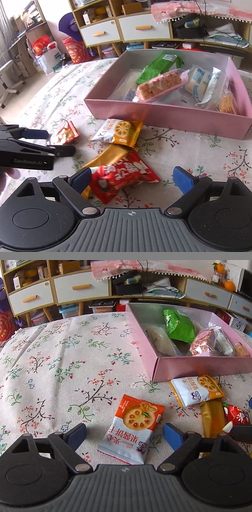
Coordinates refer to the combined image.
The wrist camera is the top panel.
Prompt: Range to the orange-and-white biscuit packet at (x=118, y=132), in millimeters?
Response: Roughly 198 mm from the viewpoint.

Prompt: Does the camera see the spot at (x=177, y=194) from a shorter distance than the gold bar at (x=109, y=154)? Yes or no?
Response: yes

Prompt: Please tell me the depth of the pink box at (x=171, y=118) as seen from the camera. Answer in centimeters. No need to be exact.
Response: Around 19 cm.

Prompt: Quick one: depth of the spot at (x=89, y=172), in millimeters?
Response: It's about 119 mm away.

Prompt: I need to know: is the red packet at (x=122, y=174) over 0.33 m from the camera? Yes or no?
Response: no

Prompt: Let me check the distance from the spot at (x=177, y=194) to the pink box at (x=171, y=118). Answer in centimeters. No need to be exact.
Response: I get 10 cm.

